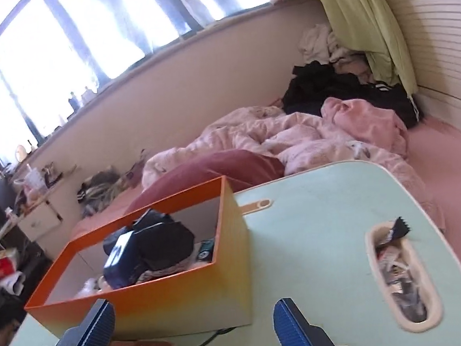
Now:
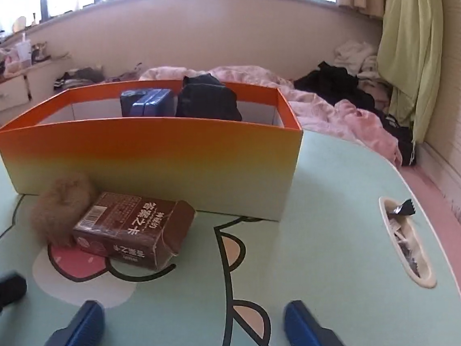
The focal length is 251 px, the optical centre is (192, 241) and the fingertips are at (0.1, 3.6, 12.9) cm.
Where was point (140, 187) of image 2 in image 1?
[135, 329]
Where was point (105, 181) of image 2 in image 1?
[112, 329]
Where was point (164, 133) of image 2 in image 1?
[129, 297]
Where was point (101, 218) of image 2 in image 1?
out of view
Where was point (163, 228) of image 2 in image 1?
out of view
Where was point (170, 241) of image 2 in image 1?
out of view
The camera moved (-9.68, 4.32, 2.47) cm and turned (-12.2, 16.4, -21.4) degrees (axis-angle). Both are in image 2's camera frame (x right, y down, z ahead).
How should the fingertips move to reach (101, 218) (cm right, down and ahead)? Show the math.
Match in image 1: out of view, so can't triangulate
Depth by eye ≈ 15.4 cm
Right of the camera ≈ -5.9 cm
Down from the camera ≈ -1.5 cm
Offset = (right, down, depth) − fingertips = (-5.9, -1.5, 15.4) − (0.1, 3.6, 12.9) = (-6.0, -5.1, 2.5) cm
Would closing now pinch that exact spot? no
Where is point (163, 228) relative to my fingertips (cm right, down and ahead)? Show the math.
Match in image 1: out of view, so can't triangulate
Depth by eye ≈ 14.5 cm
Right of the camera = (x − centre x) × depth ÷ focal length = (163 − 192) × 14.5 ÷ 251 = -1.7 cm
Down from the camera = (y − centre y) × depth ÷ focal length = (228 − 241) × 14.5 ÷ 251 = -0.8 cm
Offset = (right, down, depth) − fingertips = (-1.7, -0.8, 14.5) − (0.1, 3.6, 12.9) = (-1.8, -4.4, 1.6) cm
Would closing now pinch that exact spot? no
